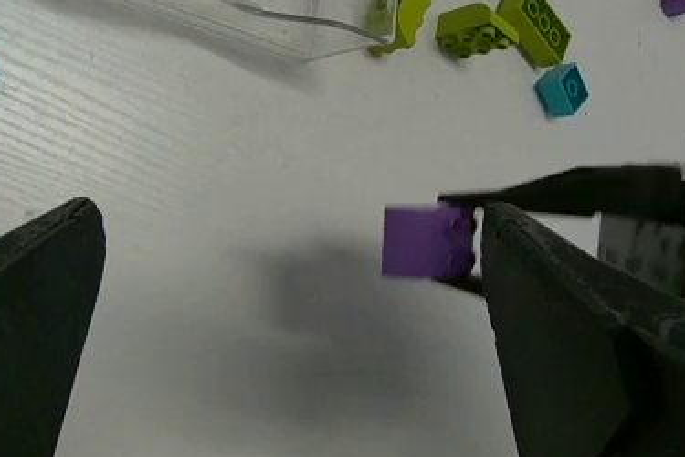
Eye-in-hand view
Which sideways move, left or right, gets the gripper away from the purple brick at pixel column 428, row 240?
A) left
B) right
A
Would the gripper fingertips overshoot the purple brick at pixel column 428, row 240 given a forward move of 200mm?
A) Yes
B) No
A
